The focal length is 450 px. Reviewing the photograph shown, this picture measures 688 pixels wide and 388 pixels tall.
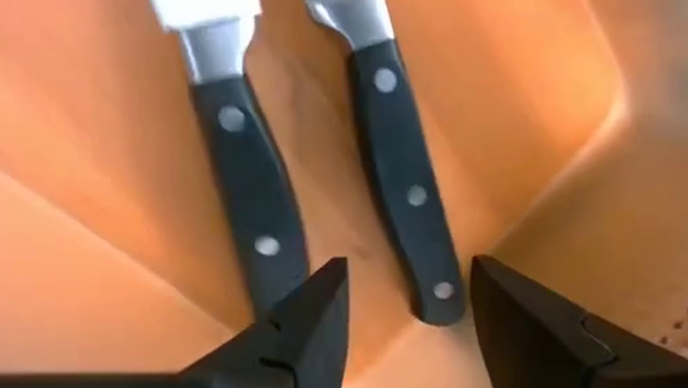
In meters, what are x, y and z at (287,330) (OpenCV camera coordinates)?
(-0.009, 0.021, 0.069)

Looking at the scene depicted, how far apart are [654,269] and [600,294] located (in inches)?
0.69

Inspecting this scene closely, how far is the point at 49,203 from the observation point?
12.6 cm

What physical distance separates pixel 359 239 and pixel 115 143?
7.9 cm

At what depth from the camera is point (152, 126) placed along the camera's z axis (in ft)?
0.420

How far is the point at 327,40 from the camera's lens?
0.134m

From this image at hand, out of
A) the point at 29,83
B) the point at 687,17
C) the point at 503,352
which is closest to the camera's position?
the point at 503,352

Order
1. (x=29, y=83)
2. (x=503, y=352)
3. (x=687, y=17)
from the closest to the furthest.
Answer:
(x=503, y=352) → (x=29, y=83) → (x=687, y=17)

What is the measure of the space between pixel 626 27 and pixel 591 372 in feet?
0.474

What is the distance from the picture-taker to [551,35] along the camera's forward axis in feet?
0.512

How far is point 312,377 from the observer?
6.7 cm

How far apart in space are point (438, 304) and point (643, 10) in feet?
0.404

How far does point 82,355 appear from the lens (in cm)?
14.0

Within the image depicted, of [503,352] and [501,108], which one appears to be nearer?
[503,352]

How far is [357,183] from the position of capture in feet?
0.490

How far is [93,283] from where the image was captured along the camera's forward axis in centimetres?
13.5

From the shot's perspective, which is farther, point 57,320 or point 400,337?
point 400,337

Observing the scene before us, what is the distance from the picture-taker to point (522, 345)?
76 millimetres

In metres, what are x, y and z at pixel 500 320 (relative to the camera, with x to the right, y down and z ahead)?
(0.030, 0.025, 0.085)

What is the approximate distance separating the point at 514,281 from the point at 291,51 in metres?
0.089

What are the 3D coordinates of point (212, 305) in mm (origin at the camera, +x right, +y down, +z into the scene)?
(-42, 36, 147)

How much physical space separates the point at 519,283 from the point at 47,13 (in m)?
0.127
